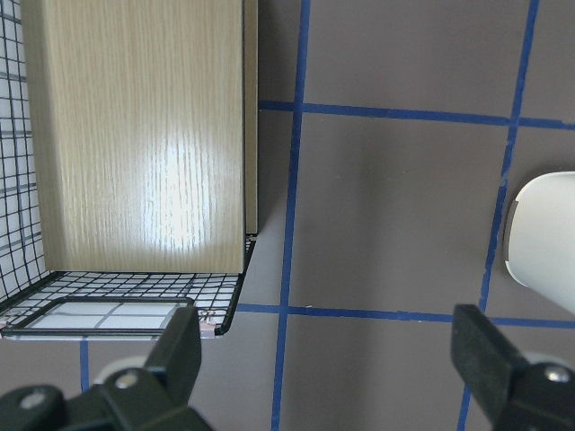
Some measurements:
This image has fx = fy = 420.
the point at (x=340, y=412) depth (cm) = 51.6
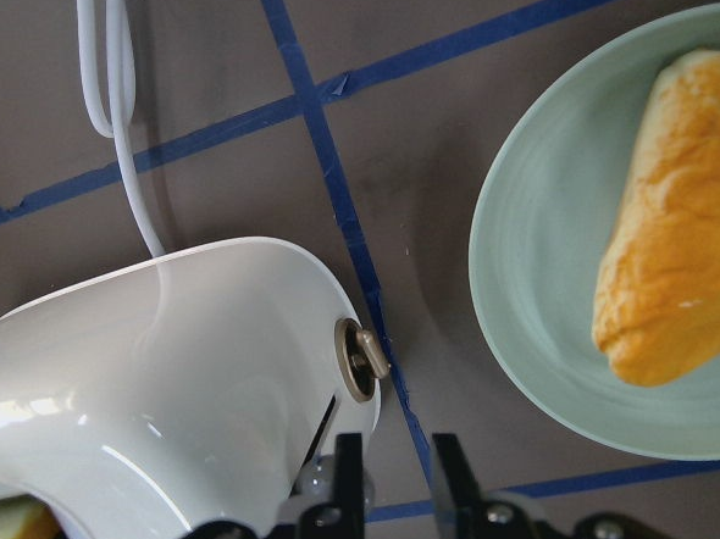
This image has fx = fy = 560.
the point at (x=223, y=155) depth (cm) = 28.6
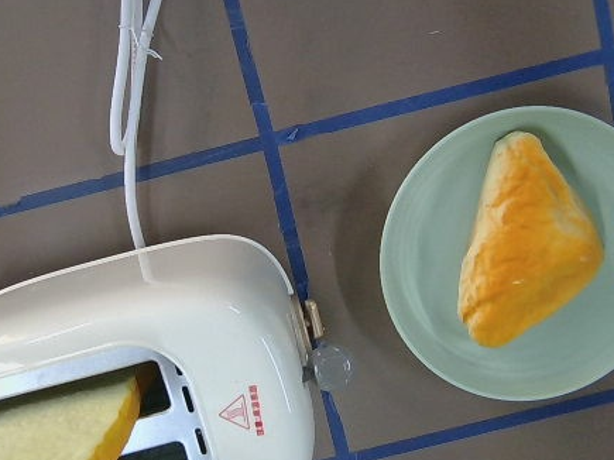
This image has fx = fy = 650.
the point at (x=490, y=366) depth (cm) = 46.7
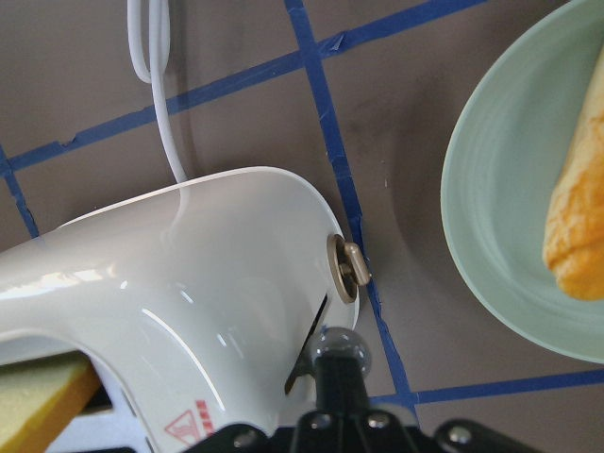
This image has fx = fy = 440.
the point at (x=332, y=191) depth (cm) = 27.7
